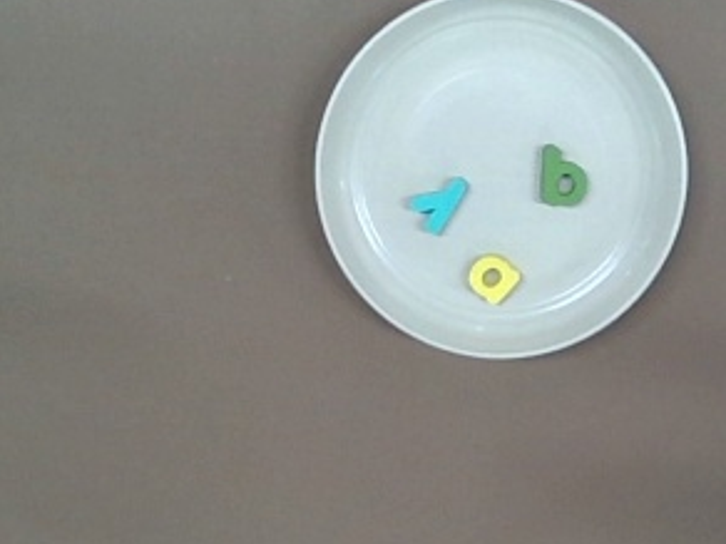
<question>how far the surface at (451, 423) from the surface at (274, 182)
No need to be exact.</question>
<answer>18cm.</answer>
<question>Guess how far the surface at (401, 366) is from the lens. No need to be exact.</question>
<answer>57cm.</answer>
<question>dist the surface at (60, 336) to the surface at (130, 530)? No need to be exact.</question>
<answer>13cm.</answer>
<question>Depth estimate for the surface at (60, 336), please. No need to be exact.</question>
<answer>60cm.</answer>
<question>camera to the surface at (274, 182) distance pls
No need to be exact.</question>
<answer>56cm.</answer>
